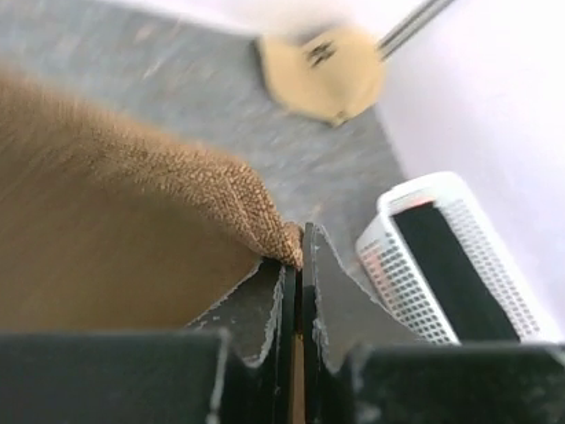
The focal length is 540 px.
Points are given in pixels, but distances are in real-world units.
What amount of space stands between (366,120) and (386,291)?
0.376m

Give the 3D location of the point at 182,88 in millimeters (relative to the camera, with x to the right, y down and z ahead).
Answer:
(-142, -174, 758)

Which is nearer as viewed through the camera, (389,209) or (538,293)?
(389,209)

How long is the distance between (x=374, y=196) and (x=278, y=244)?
2.679 ft

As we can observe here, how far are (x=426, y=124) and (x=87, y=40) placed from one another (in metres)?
0.633

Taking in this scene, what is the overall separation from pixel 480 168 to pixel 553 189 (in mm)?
132

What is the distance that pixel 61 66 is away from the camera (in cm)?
64.8

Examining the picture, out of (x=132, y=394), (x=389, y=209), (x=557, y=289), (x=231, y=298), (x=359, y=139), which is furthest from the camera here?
(x=359, y=139)

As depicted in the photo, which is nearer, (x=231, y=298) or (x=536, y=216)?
(x=231, y=298)

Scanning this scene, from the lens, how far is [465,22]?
3.155ft

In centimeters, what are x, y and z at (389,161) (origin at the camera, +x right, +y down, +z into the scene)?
(20.3, -9.5, 100.9)

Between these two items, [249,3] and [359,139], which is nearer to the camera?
[249,3]

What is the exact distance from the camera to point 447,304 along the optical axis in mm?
813

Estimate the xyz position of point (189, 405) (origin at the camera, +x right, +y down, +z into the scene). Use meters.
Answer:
(-0.005, 0.011, 0.032)

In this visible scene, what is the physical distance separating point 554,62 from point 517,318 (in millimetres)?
425

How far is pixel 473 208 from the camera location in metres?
0.910

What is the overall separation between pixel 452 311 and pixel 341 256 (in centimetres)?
19.0

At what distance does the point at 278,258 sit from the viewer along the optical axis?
11.9 centimetres

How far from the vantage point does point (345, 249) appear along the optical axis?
2.682 feet

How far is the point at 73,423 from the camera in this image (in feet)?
0.105

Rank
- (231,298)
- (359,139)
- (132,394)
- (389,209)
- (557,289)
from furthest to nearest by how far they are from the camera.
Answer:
(359,139)
(557,289)
(389,209)
(231,298)
(132,394)

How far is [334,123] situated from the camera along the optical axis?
94.3 cm

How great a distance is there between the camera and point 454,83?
98.2cm
